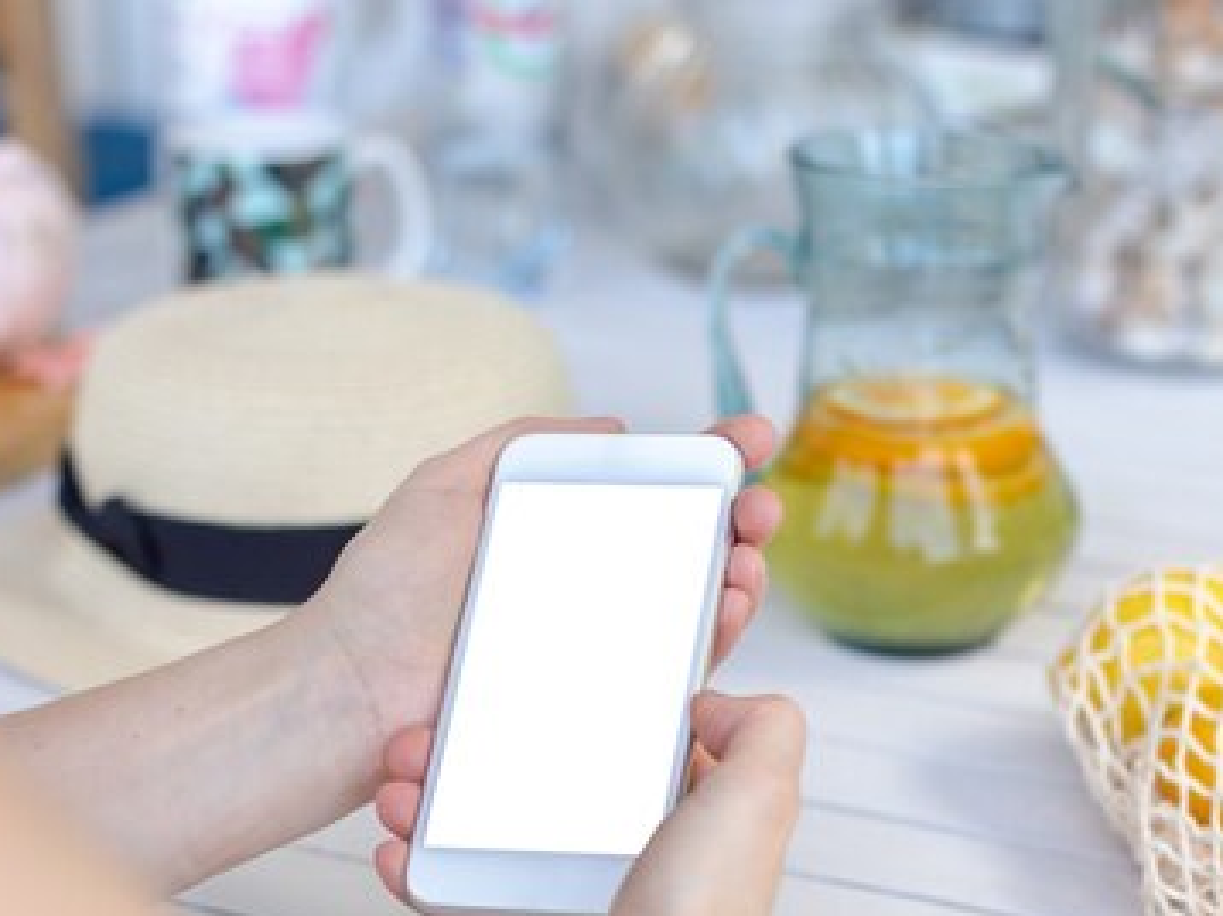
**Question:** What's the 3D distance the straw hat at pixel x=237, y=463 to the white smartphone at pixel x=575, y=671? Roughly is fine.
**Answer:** 23 cm

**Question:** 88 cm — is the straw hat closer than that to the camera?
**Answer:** no

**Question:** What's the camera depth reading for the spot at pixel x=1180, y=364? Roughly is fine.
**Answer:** 155 cm

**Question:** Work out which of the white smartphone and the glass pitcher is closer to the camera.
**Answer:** the white smartphone

